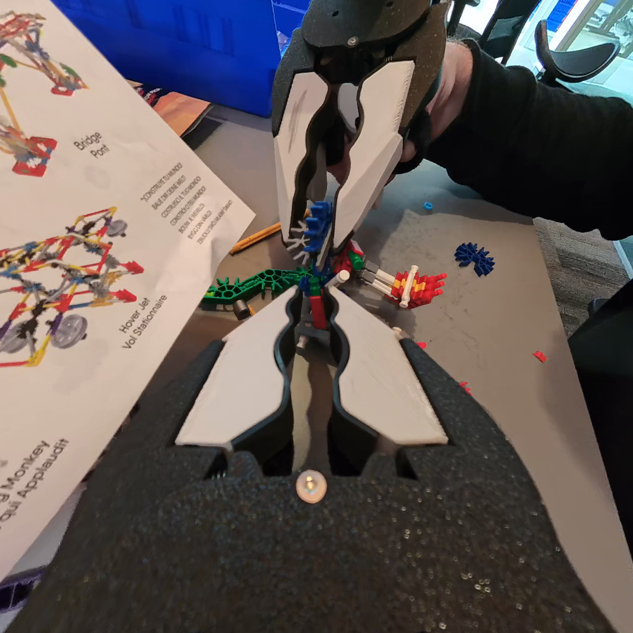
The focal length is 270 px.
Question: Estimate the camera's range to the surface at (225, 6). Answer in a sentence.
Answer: Seen from the camera, the surface at (225, 6) lies at a depth of 9.4 in.

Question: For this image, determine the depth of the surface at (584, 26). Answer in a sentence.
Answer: From the lens, the surface at (584, 26) is about 103.6 in away.

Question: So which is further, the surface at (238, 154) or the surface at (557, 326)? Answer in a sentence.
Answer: Between the surface at (238, 154) and the surface at (557, 326), the one lying at greater depth is the surface at (238, 154).

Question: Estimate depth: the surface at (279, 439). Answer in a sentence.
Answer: The z-distance from the camera to the surface at (279, 439) is 2.8 in.

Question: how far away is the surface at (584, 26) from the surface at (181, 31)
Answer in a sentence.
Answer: A string stretched from the surface at (181, 31) to the surface at (584, 26) would measure 176.4 in.

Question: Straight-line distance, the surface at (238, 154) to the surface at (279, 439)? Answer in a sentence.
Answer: The distance of the surface at (238, 154) from the surface at (279, 439) is about 11.8 in.

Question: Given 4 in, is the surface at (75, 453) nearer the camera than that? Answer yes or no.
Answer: yes

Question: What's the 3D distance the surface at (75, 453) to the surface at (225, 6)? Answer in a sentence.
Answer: The segment joining the surface at (75, 453) and the surface at (225, 6) has a length of 14.1 in.

